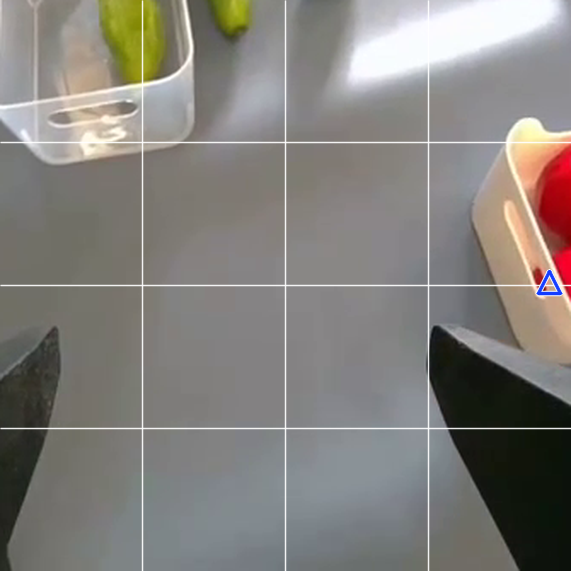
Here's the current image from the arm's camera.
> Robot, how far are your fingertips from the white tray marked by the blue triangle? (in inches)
About 9.5 in from the white tray marked by the blue triangle.
